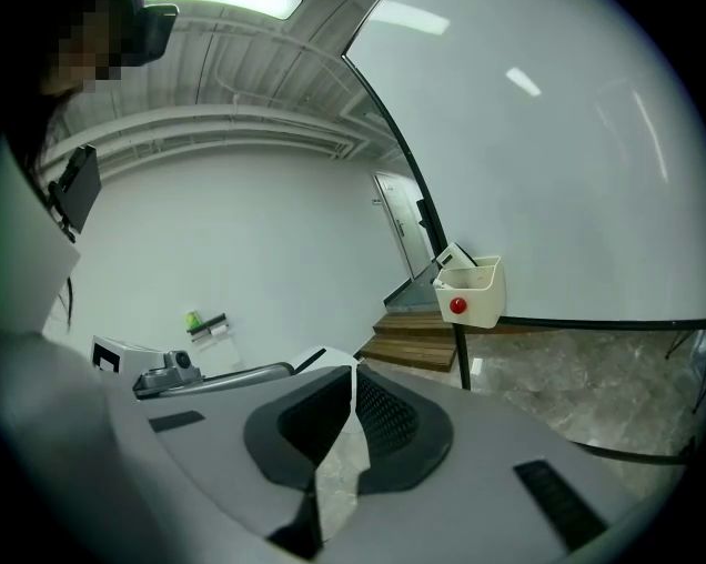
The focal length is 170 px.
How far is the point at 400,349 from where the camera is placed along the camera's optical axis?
4.984 feet

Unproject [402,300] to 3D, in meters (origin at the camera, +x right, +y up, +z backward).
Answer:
(0.670, -0.249, -2.212)

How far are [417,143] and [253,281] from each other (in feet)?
4.485

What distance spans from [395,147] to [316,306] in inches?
115.81

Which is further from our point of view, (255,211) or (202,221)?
(255,211)

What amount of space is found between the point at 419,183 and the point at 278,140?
6.123ft

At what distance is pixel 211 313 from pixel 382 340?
5.317 feet

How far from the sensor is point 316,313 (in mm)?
1564

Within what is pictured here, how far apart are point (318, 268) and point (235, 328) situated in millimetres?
914

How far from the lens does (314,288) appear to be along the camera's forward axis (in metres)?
1.593

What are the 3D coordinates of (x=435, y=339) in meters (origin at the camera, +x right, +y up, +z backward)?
(0.775, -0.537, -1.434)

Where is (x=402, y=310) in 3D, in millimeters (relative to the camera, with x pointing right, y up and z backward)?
(619, -355, -2035)

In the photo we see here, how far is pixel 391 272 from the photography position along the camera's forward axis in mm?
2462

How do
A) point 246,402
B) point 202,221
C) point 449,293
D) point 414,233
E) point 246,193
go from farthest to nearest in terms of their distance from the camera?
point 414,233 > point 246,193 > point 202,221 > point 449,293 > point 246,402

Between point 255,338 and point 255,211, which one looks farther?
point 255,211

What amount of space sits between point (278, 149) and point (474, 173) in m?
2.134

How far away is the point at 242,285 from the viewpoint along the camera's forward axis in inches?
46.34

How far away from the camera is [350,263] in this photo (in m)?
1.950

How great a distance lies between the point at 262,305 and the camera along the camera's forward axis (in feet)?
4.114

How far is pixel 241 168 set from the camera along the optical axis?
1254 millimetres

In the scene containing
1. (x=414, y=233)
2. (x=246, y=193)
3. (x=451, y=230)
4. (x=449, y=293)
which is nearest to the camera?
(x=449, y=293)

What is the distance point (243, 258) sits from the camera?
3.983 feet

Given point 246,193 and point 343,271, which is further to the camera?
point 343,271
